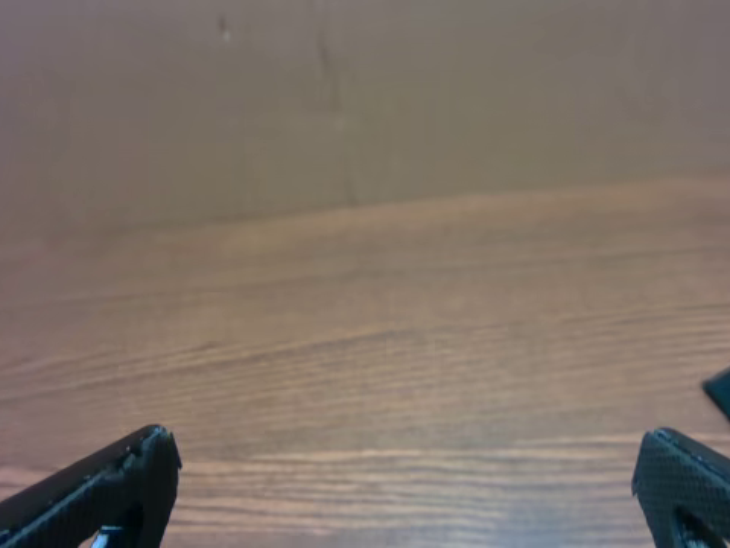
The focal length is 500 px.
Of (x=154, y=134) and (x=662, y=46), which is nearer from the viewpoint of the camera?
(x=662, y=46)

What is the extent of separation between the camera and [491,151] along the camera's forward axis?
1.908 ft

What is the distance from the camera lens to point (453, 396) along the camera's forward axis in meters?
0.35

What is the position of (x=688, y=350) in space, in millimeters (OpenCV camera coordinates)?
(237, 56, 341)

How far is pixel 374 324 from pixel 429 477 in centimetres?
16.0

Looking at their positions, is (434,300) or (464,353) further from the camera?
(434,300)

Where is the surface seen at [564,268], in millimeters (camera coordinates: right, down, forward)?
(189, -5, 450)

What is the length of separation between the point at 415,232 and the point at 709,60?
0.37 meters

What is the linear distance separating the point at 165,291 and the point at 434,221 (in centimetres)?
30.6

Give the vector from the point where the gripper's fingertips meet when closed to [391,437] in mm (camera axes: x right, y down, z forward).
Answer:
(11, 75, 236)

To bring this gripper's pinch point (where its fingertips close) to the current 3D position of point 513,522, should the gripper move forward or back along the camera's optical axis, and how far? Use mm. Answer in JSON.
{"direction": "forward", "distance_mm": 171}

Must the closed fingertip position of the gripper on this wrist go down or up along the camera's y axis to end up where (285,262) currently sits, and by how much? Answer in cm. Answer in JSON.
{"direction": "up", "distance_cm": 4.7}

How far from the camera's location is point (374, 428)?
13.37 inches

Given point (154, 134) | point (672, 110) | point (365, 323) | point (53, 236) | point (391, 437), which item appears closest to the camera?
point (391, 437)

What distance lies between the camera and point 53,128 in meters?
0.62

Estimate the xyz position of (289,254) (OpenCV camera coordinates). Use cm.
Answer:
(-8.3, -2.2, 56.6)

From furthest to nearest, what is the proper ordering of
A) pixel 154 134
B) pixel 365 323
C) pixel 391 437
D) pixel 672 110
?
pixel 154 134, pixel 672 110, pixel 365 323, pixel 391 437

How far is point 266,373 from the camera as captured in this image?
407mm

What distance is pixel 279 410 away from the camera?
1.217 feet

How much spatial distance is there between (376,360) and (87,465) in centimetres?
32.7

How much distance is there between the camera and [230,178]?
0.64 m

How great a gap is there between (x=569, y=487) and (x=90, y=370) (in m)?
0.40

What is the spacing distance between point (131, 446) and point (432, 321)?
0.35m

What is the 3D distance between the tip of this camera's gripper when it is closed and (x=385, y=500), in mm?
223

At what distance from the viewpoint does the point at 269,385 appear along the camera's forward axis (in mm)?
395

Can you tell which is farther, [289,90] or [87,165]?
[87,165]

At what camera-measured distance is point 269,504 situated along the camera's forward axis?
307 millimetres
